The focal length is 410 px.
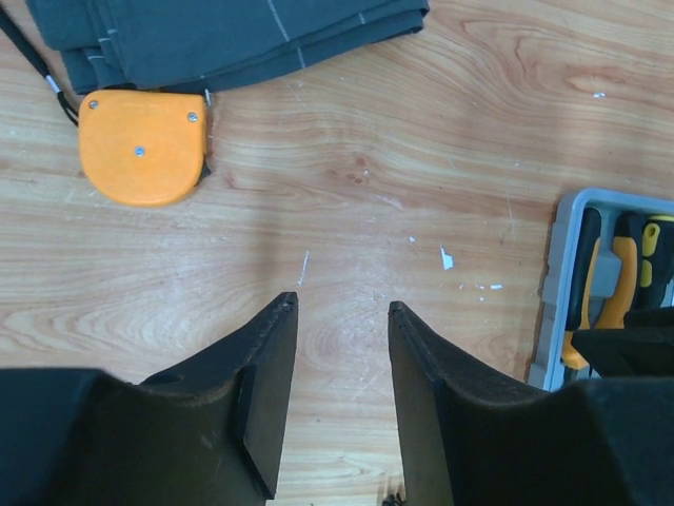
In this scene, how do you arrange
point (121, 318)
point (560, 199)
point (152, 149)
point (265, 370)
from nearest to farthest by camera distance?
point (265, 370), point (152, 149), point (121, 318), point (560, 199)

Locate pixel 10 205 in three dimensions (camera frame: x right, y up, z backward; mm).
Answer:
(-173, 27, -210)

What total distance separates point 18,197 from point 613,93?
1.232ft

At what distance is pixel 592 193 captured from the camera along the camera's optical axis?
0.860ft

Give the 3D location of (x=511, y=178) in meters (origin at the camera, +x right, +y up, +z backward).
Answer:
(0.112, 0.052, -0.274)

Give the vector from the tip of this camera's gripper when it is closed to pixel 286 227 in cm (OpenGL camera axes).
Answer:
(-3.3, 3.6, -9.4)

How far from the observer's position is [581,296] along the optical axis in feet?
0.872

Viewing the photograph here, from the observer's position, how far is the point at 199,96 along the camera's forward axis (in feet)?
0.679

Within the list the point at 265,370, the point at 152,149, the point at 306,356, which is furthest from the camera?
the point at 306,356

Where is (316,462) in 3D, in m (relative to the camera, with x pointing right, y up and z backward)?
(-0.017, -0.132, -0.262)

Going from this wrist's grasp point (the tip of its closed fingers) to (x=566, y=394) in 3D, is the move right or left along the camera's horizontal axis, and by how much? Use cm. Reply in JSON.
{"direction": "right", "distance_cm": 2.1}

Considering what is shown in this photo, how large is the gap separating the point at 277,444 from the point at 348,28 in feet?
0.649

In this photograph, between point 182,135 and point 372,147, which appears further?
point 372,147

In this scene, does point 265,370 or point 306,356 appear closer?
point 265,370

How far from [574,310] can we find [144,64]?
0.938ft

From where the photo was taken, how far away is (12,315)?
0.707 feet

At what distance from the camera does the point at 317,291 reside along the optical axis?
25.1 cm

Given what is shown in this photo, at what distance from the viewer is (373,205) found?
25.4 cm

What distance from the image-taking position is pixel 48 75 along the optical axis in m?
0.203

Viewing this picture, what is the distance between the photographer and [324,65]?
0.239m

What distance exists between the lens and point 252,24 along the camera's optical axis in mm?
203

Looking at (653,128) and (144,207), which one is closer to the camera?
(144,207)

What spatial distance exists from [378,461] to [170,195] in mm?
210

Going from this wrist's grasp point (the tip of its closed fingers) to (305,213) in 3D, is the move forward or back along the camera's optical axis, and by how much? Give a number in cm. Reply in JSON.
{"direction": "forward", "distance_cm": 9.6}

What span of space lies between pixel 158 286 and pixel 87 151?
0.078 m

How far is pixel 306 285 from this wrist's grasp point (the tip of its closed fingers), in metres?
0.102

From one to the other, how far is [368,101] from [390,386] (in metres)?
0.180
